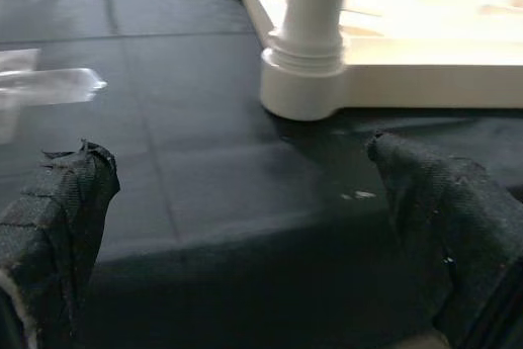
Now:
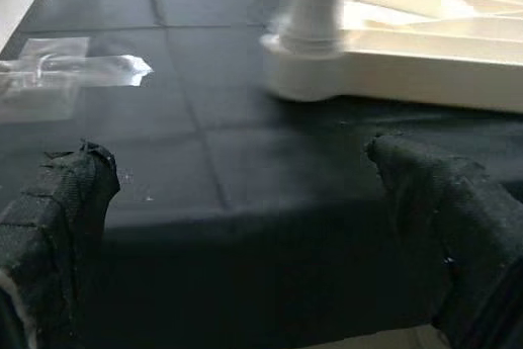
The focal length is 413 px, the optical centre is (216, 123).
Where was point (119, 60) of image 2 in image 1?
[69, 74]
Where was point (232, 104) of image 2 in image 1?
[189, 121]
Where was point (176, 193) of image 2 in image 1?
[125, 227]
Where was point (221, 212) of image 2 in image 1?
[174, 247]
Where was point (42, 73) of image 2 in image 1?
out of view
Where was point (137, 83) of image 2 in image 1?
[87, 99]
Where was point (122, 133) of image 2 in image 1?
hidden
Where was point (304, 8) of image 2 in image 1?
moved
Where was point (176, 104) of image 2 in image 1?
[129, 122]
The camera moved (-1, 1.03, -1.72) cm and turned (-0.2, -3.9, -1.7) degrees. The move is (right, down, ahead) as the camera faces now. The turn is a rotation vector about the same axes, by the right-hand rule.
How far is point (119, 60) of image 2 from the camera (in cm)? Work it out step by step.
In image 1: (69, 74)
Lens distortion: small
Corrected for the turn = (69, 74) rotated by (0.2, 3.9, 1.7) degrees = (101, 70)
Parallax in x = 101 − 119 = -18 px
Pixels from centre = 101 − 216 = -115 px
Depth = (focal length × move right − pixels from centre × move ahead) / parallax = (413 × (-1) − (-115) × (-1.72)) / (-18) = (-413 − 197.8) / (-18) = -610.8 / (-18) = 33.9 cm
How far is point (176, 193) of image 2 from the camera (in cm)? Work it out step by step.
In image 1: (125, 227)
Lens distortion: small
Corrected for the turn = (125, 227) rotated by (0.2, 3.9, 1.7) degrees = (151, 222)
Parallax in y = 222 − 193 = 29 px
Pixels from centre = 222 − 123 = 99 px
Depth = (focal length × move down − pixels from centre × move ahead) / parallax = (413 × 1.03 − 99 × (-1.72)) / 29 = (425.39 − (-170.28)) / 29 = 595.67 / 29 = 20.5 cm
